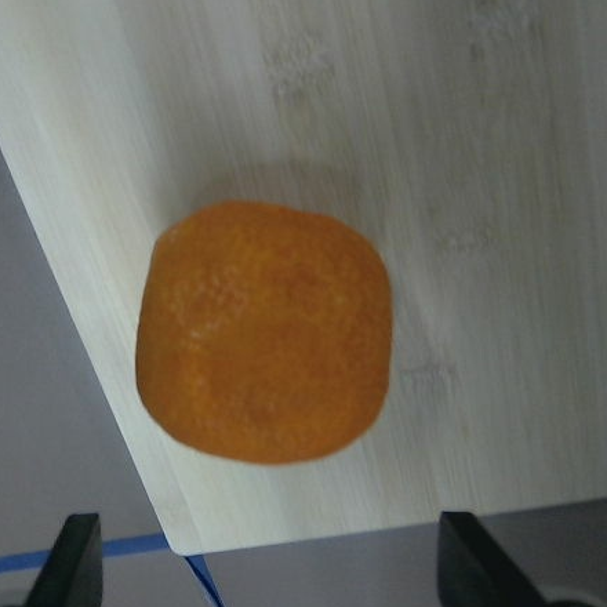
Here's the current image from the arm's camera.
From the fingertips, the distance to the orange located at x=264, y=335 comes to 52 mm.
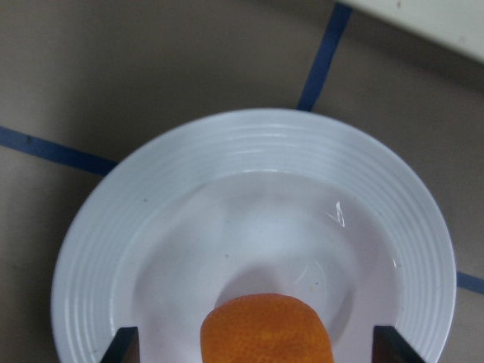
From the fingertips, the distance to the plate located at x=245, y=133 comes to 94 mm.
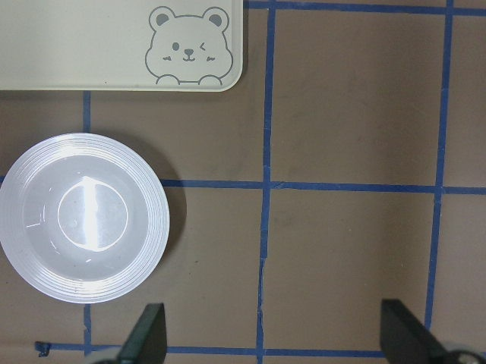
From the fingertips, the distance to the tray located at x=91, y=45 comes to 445 mm.
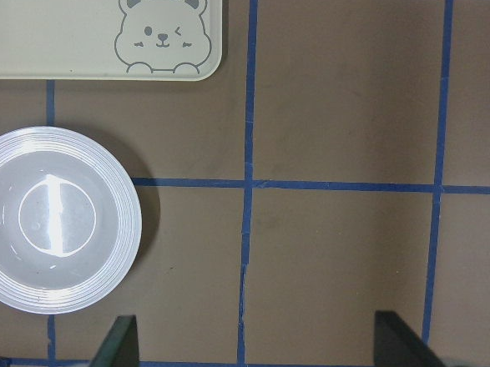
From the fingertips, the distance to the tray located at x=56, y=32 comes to 443 mm.
